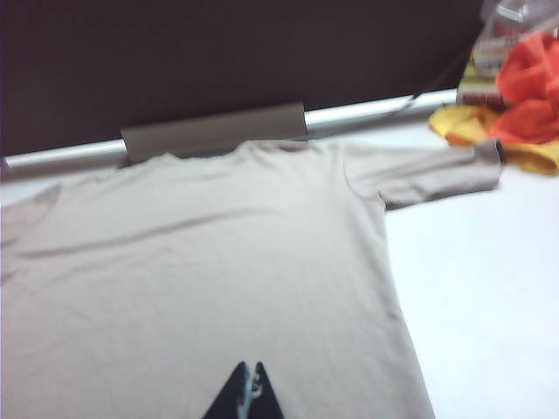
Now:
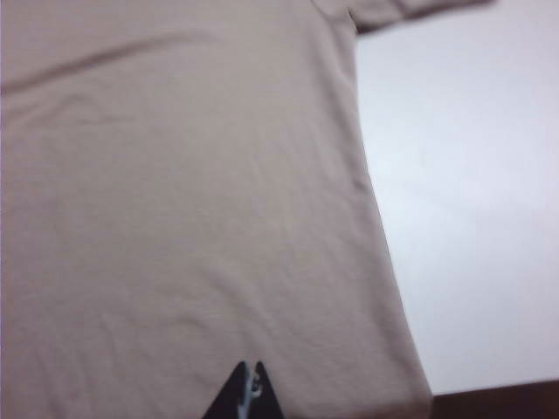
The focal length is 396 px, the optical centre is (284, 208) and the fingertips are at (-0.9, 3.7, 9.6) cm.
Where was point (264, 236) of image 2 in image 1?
[308, 355]
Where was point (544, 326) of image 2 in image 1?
out of view
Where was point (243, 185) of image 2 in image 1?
[291, 313]
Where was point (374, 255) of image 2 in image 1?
[407, 373]
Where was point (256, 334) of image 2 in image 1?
out of view
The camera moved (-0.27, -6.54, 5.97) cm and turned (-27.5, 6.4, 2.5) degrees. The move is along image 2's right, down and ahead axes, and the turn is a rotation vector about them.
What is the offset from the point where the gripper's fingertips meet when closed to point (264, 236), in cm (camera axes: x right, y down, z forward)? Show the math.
Match in image 1: (308, 355)
Lens distortion: small
With the camera's turn undone = (308, 355) rotated by (27.5, -6.4, -2.5) degrees = (265, 158)
Parallax in y = 158 − 236 = -78 px
Pixels from centre = 158 − 208 = -50 px
Depth = (focal length × move down − pixels from centre × move ahead) / parallax = (396 × (-6.54) − (-50) × 5.97) / (-78) = (-2589.84 − (-298.5)) / (-78) = -2291.34 / (-78) = 29.4 cm
Right of the camera = (x − centre x) × depth / focal length = (264 − 284) × 29.4 / 396 = -1.5 cm
Down from the camera = (y − centre y) × depth / focal length = (236 − 208) × 29.4 / 396 = 2.1 cm
Offset = (right, down, depth) − fingertips = (-1.5, 2.1, 29.4) − (-0.9, 3.7, 9.6) = (-0.6, -1.6, 19.8) cm
Between the fingers? no
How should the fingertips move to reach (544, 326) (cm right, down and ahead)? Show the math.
Match in image 1: out of view, so can't triangulate
Depth ≈ 23.7 cm
Right of the camera = (x − centre x) × depth / focal length = (544 − 284) × 23.7 / 396 = 15.6 cm
Down from the camera = (y − centre y) × depth / focal length = (326 − 208) × 23.7 / 396 = 7.1 cm
Offset = (right, down, depth) − fingertips = (15.6, 7.1, 23.7) − (-0.9, 3.7, 9.6) = (16.5, 3.4, 14.1) cm
Between the fingers? no
